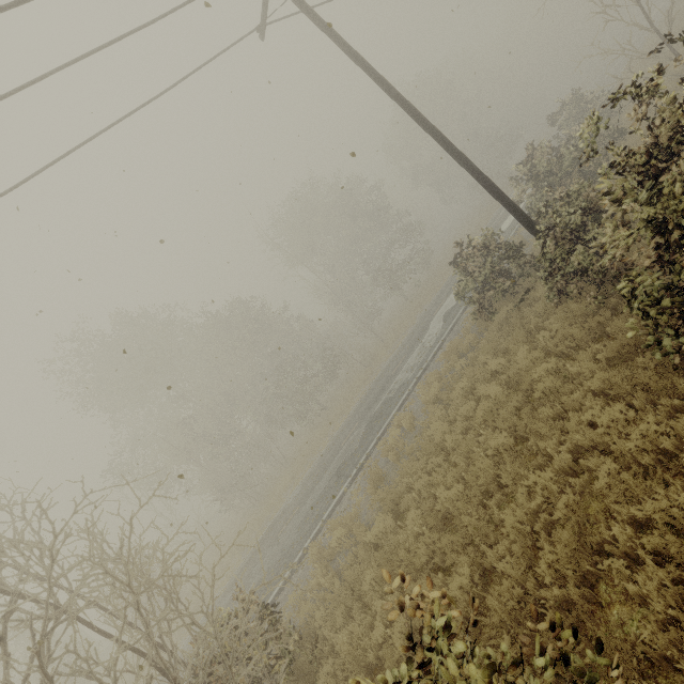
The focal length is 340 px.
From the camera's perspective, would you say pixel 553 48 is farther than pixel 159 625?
Yes

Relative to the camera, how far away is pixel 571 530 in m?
4.77

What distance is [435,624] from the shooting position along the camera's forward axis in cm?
271

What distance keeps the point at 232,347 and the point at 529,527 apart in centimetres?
2439

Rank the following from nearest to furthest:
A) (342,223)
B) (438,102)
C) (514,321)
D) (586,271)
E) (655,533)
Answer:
(655,533)
(586,271)
(514,321)
(342,223)
(438,102)

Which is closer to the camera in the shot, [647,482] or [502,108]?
[647,482]

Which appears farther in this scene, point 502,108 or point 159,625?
point 502,108

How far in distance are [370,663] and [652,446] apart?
6.19 metres

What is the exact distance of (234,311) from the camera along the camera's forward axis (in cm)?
2711

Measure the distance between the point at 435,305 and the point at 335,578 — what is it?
1812 cm

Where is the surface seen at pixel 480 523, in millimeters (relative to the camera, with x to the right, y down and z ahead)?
(2621, 3431, 6477)

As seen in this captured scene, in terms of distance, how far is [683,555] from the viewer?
3736mm

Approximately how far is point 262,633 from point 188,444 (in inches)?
665

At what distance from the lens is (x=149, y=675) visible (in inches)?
175

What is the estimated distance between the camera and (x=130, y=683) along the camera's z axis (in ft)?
58.0

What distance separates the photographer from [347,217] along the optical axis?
32.2 metres

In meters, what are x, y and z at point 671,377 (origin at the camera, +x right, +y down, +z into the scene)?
(5.12, 0.56, 5.31)

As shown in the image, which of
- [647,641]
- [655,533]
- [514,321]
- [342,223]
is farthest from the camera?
[342,223]

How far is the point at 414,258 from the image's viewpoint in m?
34.5

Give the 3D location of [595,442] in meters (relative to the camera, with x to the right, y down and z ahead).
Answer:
(4.41, 1.75, 5.94)

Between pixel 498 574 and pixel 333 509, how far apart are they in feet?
27.2
